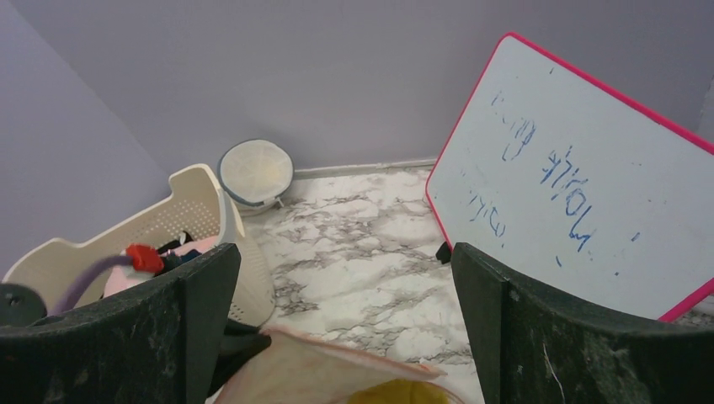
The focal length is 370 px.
[INFO] hand lateral shift for the whiteboard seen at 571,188 (mm): right by 228
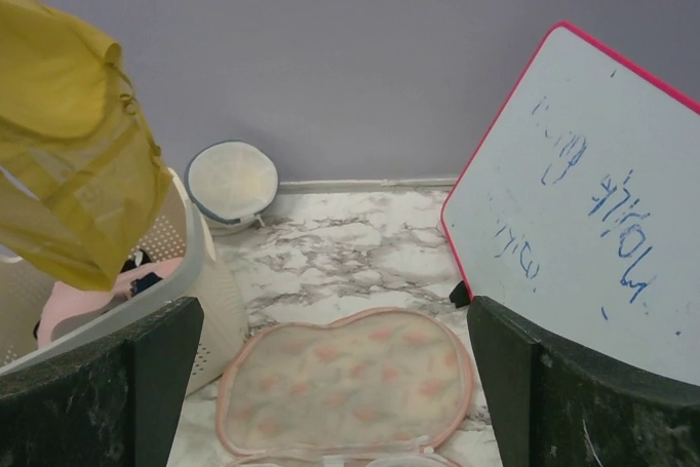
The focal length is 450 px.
[INFO] hand lateral shift for the bag seen at 39,168 (mm): left by 234
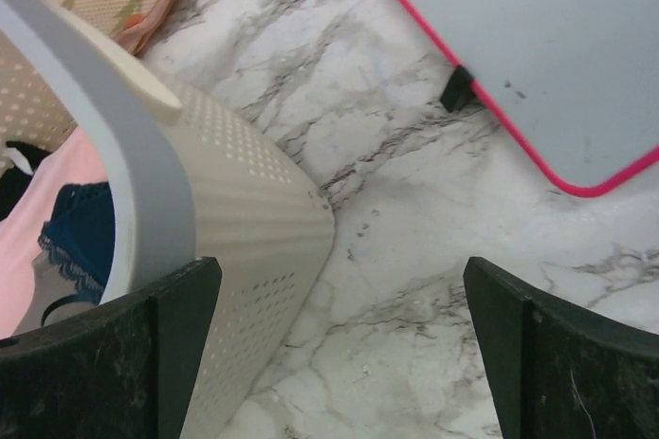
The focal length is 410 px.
[INFO] hand lateral shift for the dark blue garment seen at 77,239 (mm): left by 128
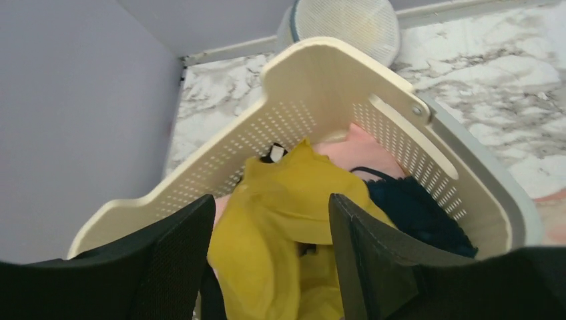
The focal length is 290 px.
[INFO] hand lateral shift for the pink garment seen at 354,153 (mm): right by 98
